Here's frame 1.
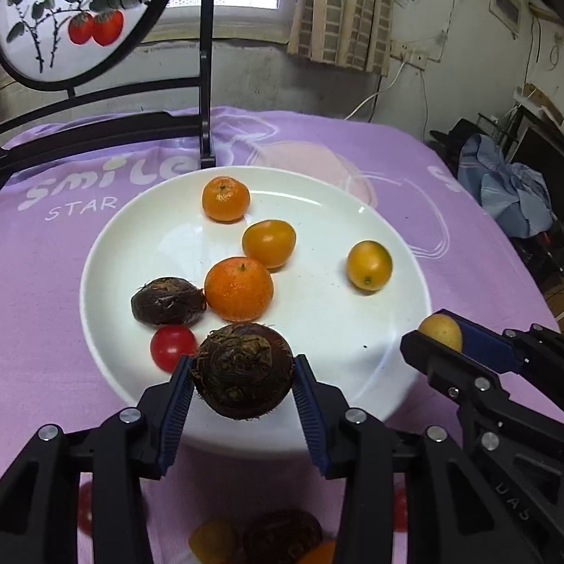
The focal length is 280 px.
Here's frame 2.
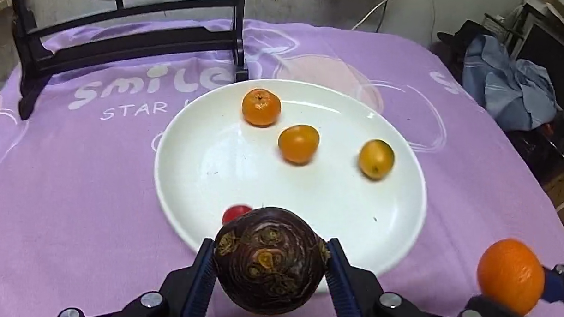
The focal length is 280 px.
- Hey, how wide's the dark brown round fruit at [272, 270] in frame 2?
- 45 millimetres
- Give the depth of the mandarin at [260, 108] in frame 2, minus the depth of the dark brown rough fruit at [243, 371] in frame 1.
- 193 millimetres
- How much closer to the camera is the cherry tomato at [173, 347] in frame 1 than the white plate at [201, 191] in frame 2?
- 99 millimetres
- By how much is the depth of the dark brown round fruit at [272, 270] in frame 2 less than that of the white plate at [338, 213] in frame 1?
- 151 millimetres
